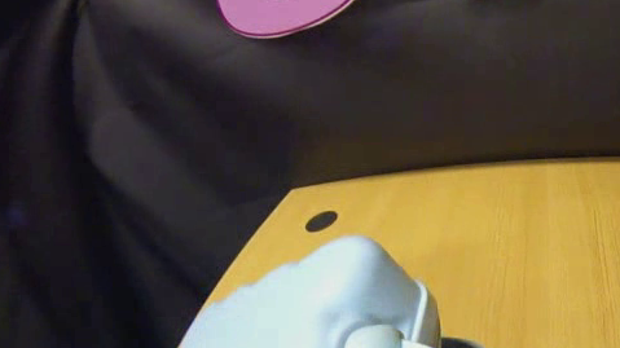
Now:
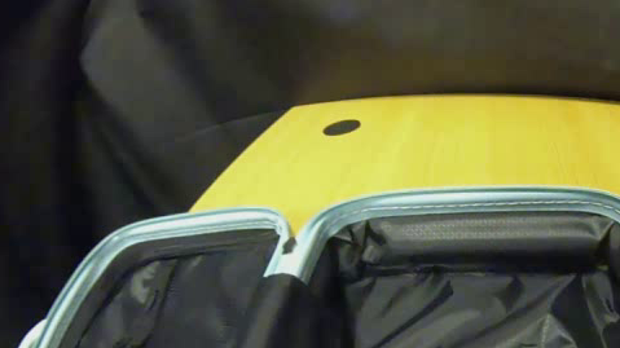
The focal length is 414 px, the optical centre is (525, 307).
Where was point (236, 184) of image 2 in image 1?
[238, 279]
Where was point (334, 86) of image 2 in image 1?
[322, 168]
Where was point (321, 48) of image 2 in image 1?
[300, 136]
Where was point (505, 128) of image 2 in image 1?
[462, 210]
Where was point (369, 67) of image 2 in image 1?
[347, 150]
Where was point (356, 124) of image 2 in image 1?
[334, 216]
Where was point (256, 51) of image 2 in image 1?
[247, 141]
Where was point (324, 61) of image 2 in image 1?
[306, 147]
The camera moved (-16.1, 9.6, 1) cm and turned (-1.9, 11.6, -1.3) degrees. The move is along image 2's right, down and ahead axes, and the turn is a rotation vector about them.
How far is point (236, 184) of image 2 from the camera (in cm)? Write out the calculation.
Match in image 1: (238, 279)
Lens distortion: too large to triangulate
Depth by eye ≈ 39.6 cm
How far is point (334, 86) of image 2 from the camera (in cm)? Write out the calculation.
Match in image 1: (322, 168)
Lens distortion: too large to triangulate
Depth by eye ≈ 52.2 cm
